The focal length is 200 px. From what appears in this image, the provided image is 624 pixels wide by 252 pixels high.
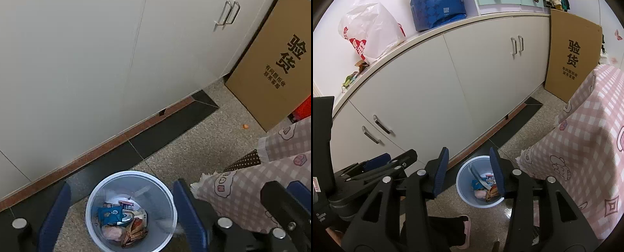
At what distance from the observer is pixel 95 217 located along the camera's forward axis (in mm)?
594

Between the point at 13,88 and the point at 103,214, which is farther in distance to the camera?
the point at 103,214

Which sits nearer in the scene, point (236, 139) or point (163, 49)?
point (163, 49)

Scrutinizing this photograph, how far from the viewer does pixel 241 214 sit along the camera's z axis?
0.382 m

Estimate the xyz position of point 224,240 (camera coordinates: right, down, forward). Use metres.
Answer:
(0.030, 0.046, 0.068)

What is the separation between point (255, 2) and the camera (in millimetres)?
657

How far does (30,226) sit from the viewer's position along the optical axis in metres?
0.062

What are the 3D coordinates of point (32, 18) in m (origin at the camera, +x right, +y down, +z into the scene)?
(-0.166, -0.158, 0.212)

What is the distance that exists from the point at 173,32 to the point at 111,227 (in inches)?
25.61

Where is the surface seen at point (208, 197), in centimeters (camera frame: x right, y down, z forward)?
(13.6, 17.4, 46.0)

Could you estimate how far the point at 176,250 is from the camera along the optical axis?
691 millimetres

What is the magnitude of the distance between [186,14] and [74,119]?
16.36 inches

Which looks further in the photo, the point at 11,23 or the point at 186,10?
the point at 186,10

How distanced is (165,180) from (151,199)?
0.724ft

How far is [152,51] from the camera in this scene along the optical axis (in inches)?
19.63

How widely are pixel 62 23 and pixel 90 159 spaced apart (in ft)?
2.039

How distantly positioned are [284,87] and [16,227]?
1255mm

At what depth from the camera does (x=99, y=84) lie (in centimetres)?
46.1

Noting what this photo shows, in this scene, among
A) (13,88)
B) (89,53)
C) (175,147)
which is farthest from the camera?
(175,147)

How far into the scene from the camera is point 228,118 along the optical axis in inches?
44.92

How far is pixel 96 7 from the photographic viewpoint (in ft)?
0.910

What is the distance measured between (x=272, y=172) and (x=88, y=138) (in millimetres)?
566

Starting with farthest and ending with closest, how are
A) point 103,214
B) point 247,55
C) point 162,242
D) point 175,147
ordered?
point 247,55 > point 175,147 > point 103,214 > point 162,242
